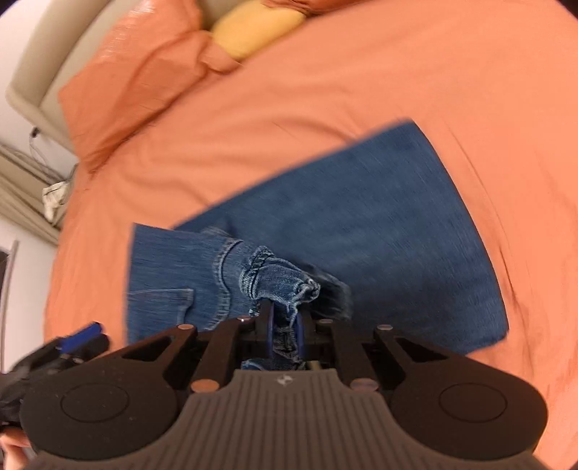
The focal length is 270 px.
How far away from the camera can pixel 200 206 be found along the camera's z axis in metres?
0.357

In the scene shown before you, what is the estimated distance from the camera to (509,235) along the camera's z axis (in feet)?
0.544

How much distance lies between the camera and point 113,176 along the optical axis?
611 millimetres

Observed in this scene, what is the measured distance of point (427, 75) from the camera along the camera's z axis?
247 mm

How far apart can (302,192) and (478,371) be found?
0.790 ft

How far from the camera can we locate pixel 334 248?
239 mm

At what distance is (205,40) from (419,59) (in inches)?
19.16

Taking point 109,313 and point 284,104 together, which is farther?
point 109,313

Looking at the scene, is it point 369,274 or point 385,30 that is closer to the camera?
point 369,274

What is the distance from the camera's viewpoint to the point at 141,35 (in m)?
0.427

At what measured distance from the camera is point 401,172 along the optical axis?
0.228 meters

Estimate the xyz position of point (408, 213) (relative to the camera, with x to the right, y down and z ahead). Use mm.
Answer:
(103, -27, 215)

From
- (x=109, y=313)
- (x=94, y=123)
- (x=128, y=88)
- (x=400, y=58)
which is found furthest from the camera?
(x=94, y=123)

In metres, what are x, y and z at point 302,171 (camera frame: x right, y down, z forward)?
(0.015, -0.077, 0.282)

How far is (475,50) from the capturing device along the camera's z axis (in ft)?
0.723

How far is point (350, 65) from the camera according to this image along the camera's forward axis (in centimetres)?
31.2

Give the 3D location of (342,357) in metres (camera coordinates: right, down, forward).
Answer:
(0.015, 0.032, 0.070)

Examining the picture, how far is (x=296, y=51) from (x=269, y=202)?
0.314 m

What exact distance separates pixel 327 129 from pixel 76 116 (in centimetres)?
84.1

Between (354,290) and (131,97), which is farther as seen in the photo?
(131,97)

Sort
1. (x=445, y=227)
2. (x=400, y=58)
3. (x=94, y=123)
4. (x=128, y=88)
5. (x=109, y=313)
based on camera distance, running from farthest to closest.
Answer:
1. (x=94, y=123)
2. (x=128, y=88)
3. (x=109, y=313)
4. (x=400, y=58)
5. (x=445, y=227)

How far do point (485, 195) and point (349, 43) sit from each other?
0.321 meters

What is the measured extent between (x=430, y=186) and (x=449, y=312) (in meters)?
0.109
